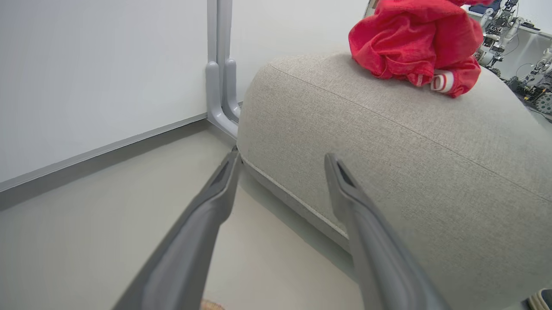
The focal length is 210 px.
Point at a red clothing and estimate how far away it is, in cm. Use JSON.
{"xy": [414, 43], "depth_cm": 29.7}
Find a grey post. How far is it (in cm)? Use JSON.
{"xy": [220, 77], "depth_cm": 64.2}
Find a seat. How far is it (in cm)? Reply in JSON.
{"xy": [409, 151], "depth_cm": 27.5}
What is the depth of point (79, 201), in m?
0.442
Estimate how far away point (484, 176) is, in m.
0.242
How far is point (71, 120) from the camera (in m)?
0.403
